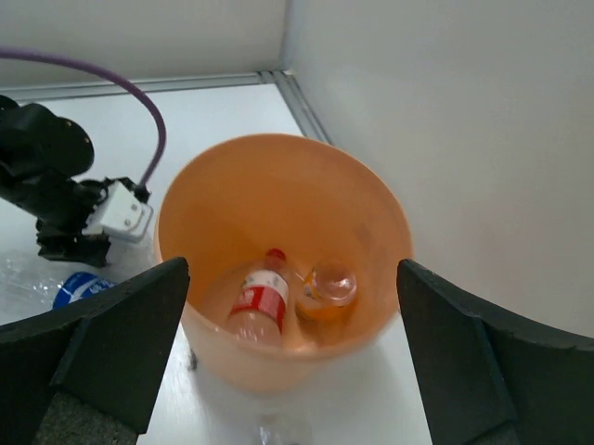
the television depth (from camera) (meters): not in frame
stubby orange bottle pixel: 330,286
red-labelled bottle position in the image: 256,302
